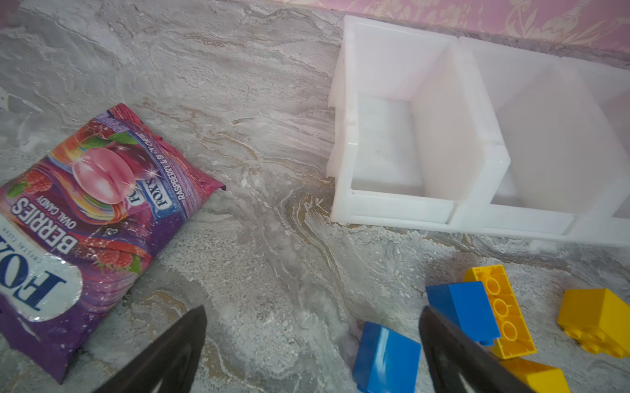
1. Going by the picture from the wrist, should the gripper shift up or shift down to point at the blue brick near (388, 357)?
The gripper should go down.
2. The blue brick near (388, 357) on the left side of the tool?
Nope
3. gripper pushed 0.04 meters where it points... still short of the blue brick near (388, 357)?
Nope
